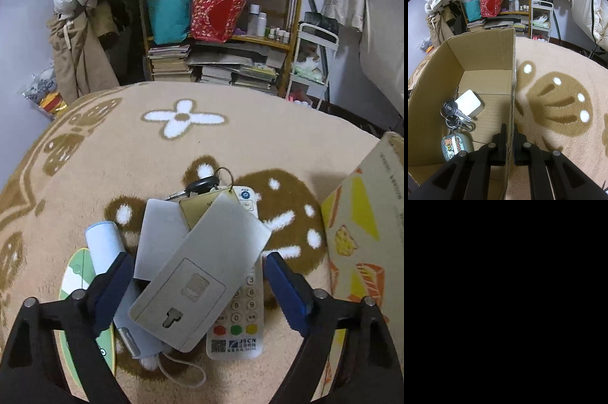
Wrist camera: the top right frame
how far away is the spot at pixel (539,82) from the camera in this shot
(in centimetres)
~20.9 cm.

Estimate the camera's range to the spot at pixel (495,91). (in centimetres)
~20.3 cm.

Find the depth of the cardboard box @ (484,50). (in centimetres)
~17.3 cm.

Depth-wise, the cartoon case @ (455,144) or the white block @ (469,102): which comes first?
The cartoon case.

Measure the straight-line distance from the white block @ (469,102) to the cardboard box @ (484,50). (in centimetres)
~10.9 cm.

